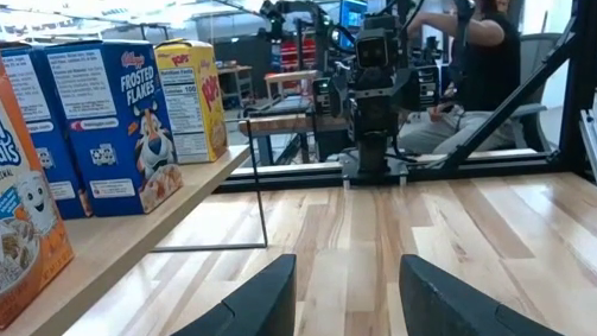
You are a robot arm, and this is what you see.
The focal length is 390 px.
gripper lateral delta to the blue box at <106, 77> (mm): 149 to the left
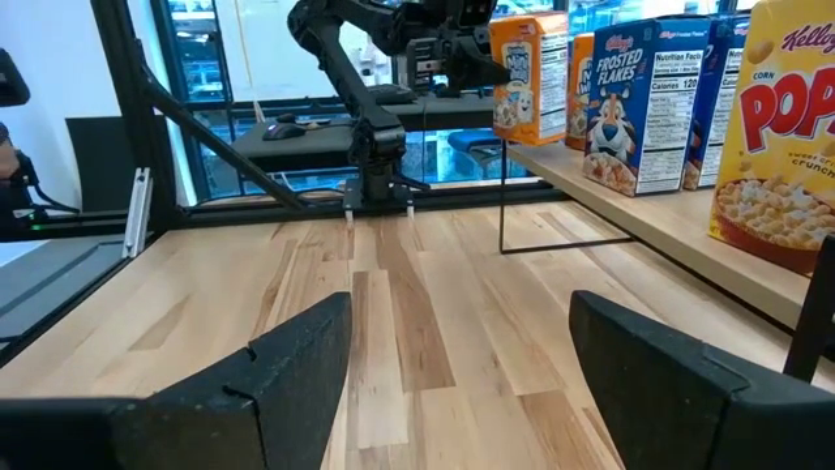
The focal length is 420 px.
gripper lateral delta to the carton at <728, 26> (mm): 195 to the right
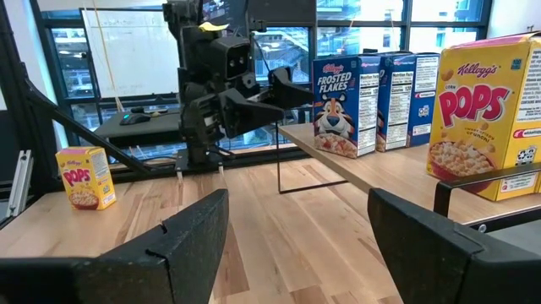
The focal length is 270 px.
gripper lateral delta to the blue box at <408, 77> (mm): 154 to the right
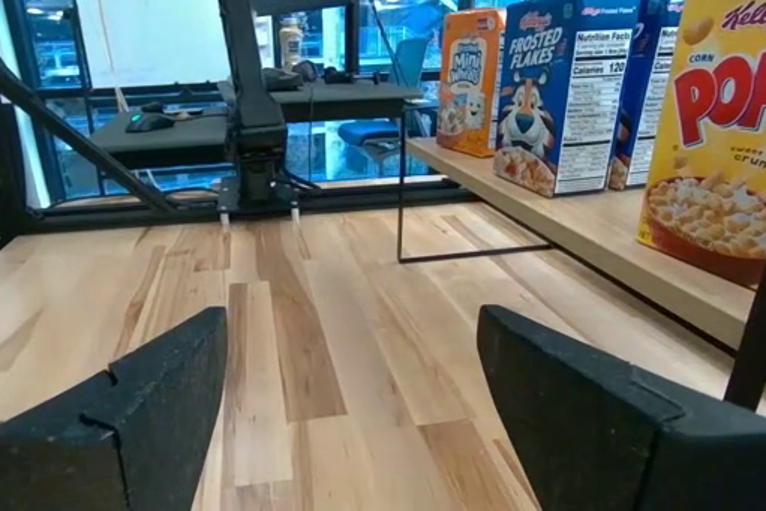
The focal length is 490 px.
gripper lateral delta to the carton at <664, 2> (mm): 197 to the right
